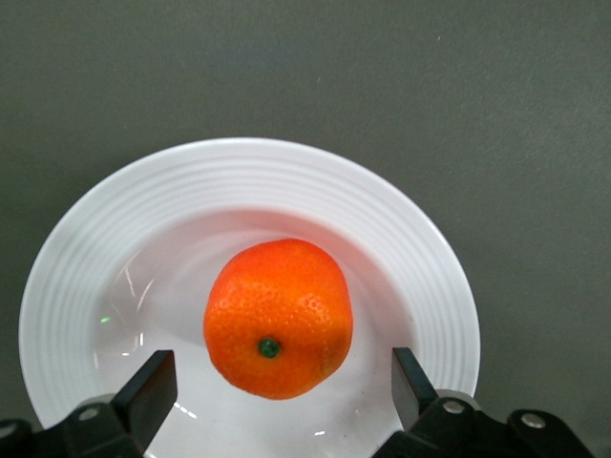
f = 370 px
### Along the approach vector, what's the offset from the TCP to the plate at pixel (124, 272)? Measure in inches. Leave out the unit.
0.8

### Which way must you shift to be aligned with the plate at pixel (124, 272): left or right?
left

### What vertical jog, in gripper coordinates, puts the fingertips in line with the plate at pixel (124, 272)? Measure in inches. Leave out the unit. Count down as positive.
-1.6

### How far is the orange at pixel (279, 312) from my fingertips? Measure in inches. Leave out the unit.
1.5

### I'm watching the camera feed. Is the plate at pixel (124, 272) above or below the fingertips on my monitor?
above

